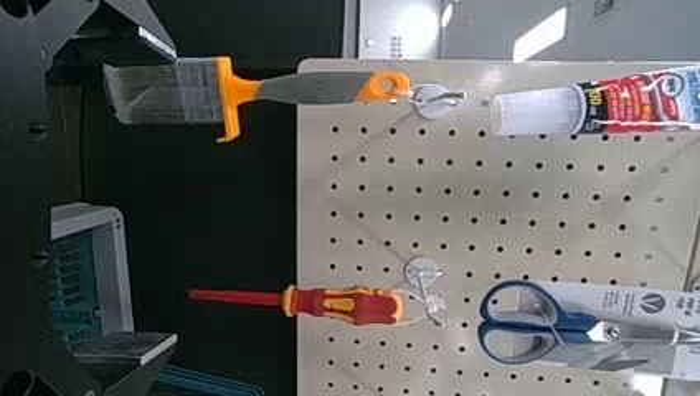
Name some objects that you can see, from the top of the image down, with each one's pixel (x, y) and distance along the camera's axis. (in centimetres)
1. white pegboard hook: [431, 101]; 34.8 cm
2. white pegboard: [382, 187]; 36.9 cm
3. white pegboard hook: [421, 273]; 37.6 cm
4. red and yellow screwdriver: [357, 304]; 29.2 cm
5. blue scissors: [550, 325]; 28.2 cm

